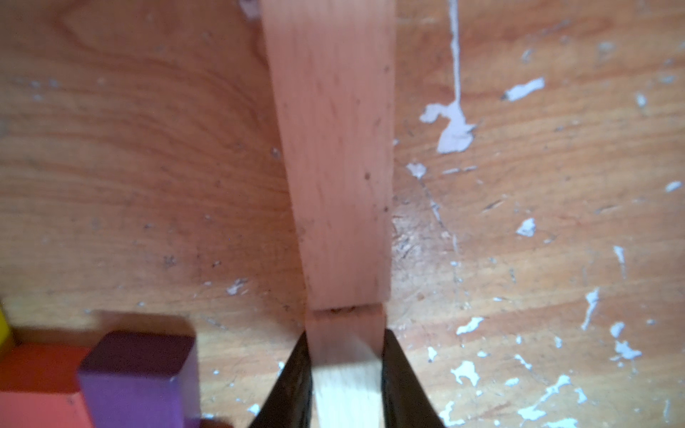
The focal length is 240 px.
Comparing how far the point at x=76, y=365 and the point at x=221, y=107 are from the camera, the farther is the point at x=76, y=365.
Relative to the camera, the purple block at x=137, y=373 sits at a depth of 77 millimeters.
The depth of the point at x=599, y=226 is 86 millimeters.
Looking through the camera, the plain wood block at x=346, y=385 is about 81 millimeters away.
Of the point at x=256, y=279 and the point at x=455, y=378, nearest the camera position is the point at x=256, y=279.
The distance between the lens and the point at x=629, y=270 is 95 millimeters.
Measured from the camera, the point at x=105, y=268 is 76 millimeters away.
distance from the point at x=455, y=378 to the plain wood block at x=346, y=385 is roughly 64 millimeters
